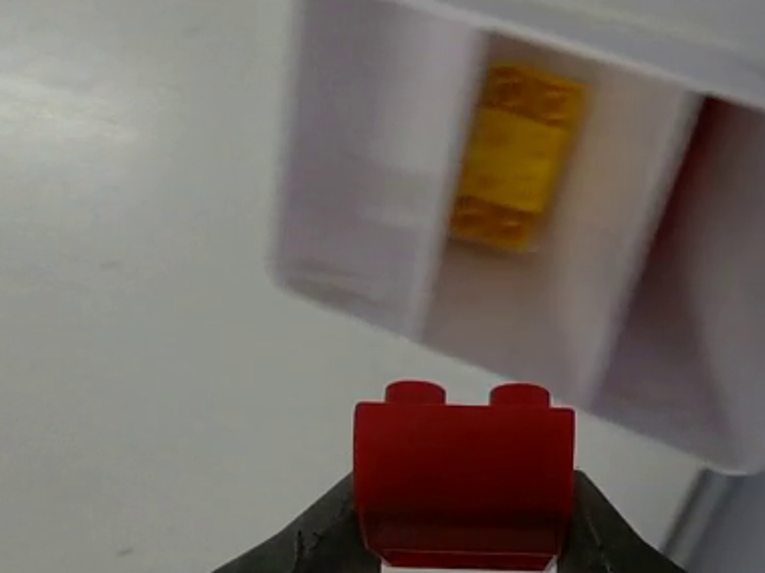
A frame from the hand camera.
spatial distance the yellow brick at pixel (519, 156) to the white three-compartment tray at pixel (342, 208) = 7.3 centimeters
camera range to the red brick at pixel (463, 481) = 11.2 centimeters
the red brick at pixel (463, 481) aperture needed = 3.2 centimeters
